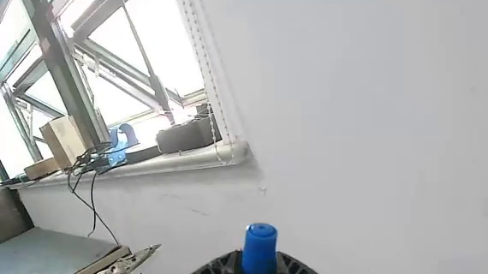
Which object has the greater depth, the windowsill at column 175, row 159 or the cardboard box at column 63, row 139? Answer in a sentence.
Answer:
Between the cardboard box at column 63, row 139 and the windowsill at column 175, row 159, the one that lies farther from the camera is the cardboard box.
